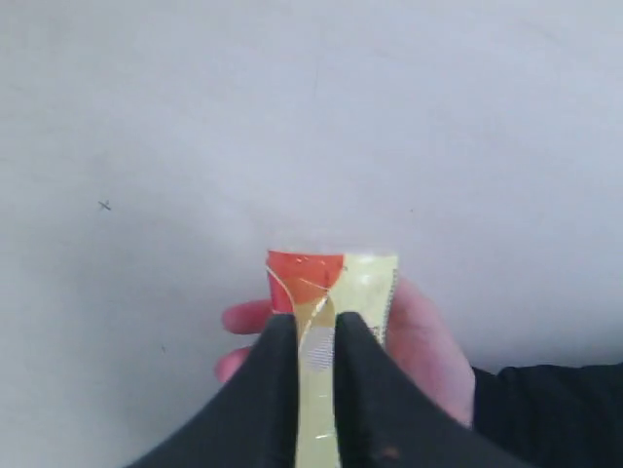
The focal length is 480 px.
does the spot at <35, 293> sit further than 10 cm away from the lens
Yep

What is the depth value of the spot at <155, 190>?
33.7 cm

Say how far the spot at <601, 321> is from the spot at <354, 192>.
20.0 cm

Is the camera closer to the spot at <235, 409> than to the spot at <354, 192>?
Yep

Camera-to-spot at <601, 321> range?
34.9 cm

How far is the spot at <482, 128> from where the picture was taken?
35.9 cm

